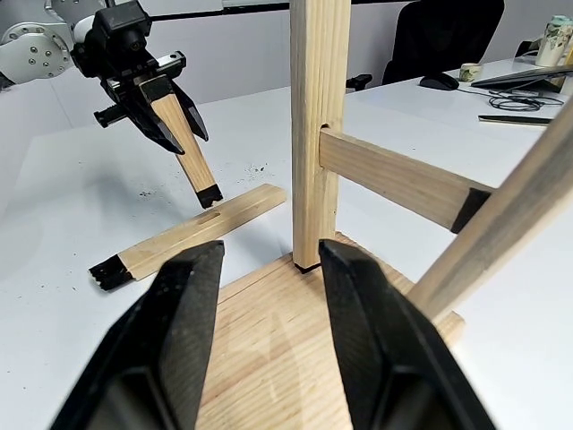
If this shot were printed on clear film and looked at from the front, would the tall cup appear on the left or right of the wooden bar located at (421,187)?
A. right B. left
A. right
Imagine walking toward the camera from a point far beyond both objects along its line of sight. Which would you reach second, the wooden bar or the tall cup?
A. the wooden bar B. the tall cup
A. the wooden bar
To push the tall cup toward the wooden bar, which side of the tall cup does my hand go on, right or left, from the camera's view?
A. left B. right
B. right
